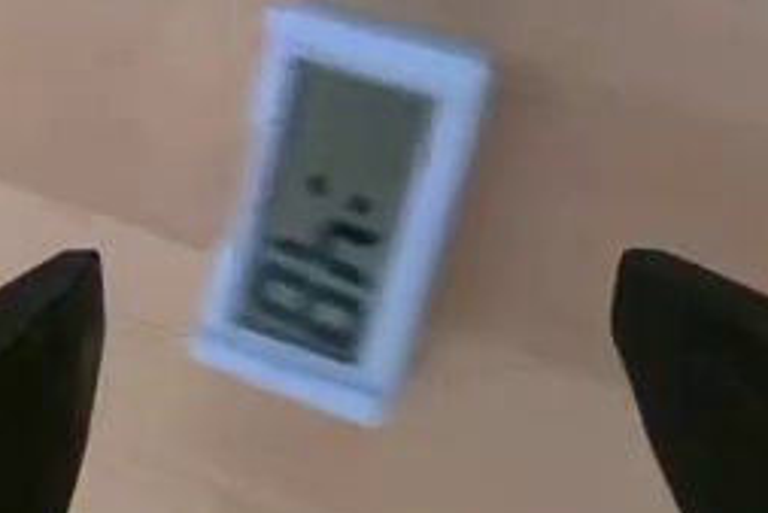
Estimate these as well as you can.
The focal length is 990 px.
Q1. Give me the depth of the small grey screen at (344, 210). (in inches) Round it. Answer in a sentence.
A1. The small grey screen at (344, 210) has a depth from the camera of 6 inches.

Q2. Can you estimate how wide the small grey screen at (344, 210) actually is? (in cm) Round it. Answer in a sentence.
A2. The small grey screen at (344, 210) has a width of 3 centimetres.

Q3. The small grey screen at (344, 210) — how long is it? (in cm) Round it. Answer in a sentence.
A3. From one end to the other, the small grey screen at (344, 210) is roughly 6 centimetres.

